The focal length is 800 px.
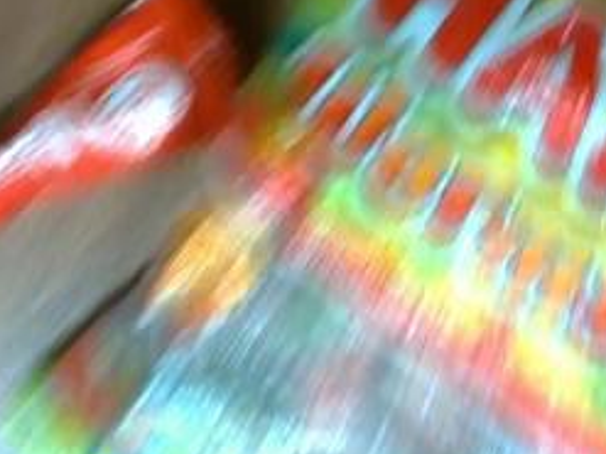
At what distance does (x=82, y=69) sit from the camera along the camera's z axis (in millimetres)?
172

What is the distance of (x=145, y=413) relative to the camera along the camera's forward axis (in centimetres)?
18.3

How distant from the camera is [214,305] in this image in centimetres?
16.8

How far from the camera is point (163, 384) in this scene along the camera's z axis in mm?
179

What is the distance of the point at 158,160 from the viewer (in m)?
0.183

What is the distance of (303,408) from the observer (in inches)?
6.78

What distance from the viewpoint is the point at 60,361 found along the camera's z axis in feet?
0.649

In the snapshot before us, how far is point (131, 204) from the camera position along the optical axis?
0.615 ft

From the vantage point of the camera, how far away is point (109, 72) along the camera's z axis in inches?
6.65
